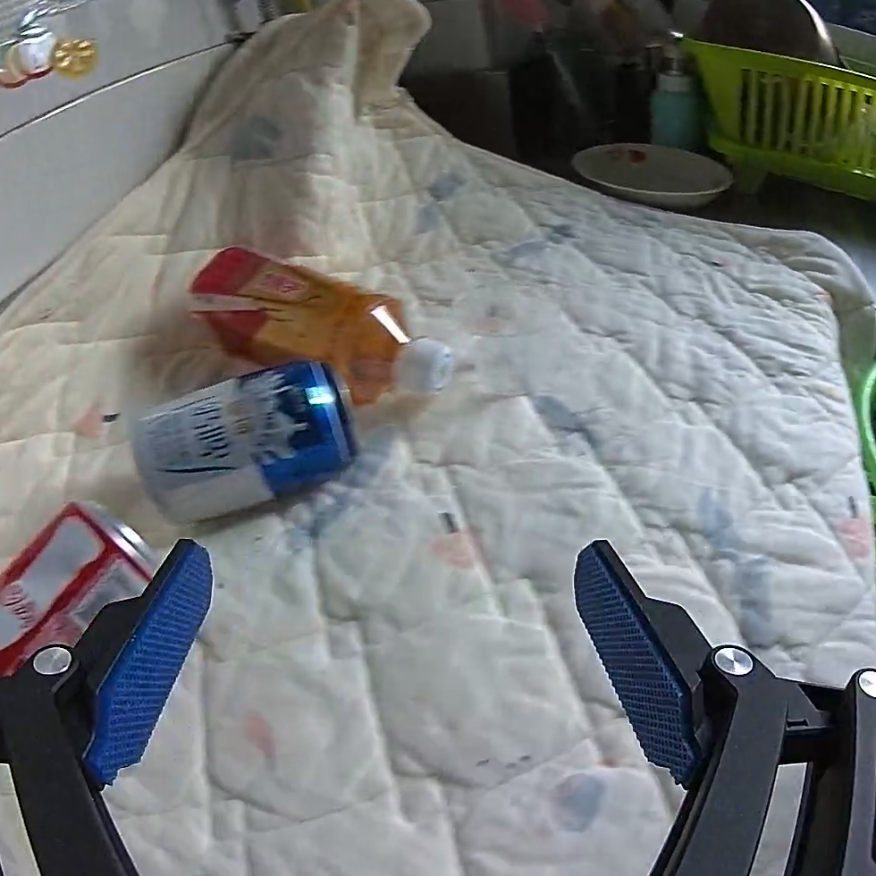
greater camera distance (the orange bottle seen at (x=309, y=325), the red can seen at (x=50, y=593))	the orange bottle
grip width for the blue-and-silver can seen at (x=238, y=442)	64 mm
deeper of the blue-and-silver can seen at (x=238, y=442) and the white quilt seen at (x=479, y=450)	the white quilt
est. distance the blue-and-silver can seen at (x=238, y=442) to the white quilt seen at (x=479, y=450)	126 mm
